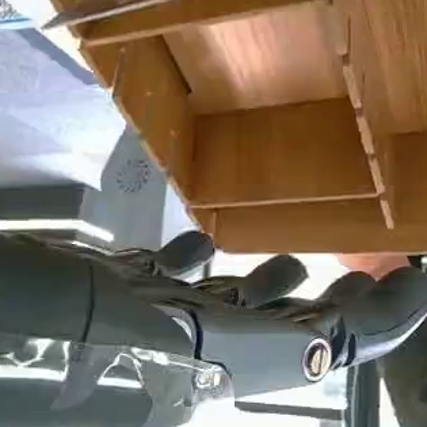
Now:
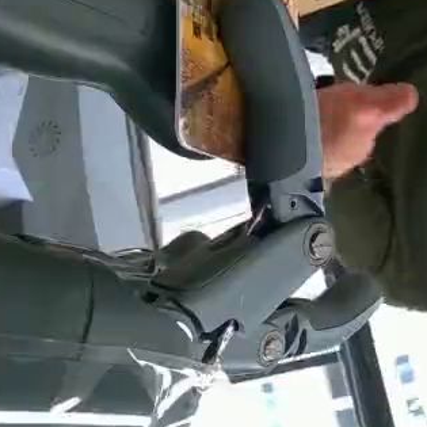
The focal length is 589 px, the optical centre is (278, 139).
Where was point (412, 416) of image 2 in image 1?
out of view
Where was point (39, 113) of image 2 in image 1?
[134, 152]
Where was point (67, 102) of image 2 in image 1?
hidden
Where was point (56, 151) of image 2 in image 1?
[139, 187]
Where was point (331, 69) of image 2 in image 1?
hidden
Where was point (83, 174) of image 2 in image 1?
[159, 217]
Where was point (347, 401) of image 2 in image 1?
out of view
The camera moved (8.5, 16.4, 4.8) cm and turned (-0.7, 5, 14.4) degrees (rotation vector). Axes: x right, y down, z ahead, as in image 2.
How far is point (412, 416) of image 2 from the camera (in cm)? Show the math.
In image 1: out of view, so can't triangulate
Depth ≈ 298.5 cm
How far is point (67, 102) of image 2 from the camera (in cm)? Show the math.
In image 1: hidden, so can't triangulate
Depth ≈ 133.1 cm
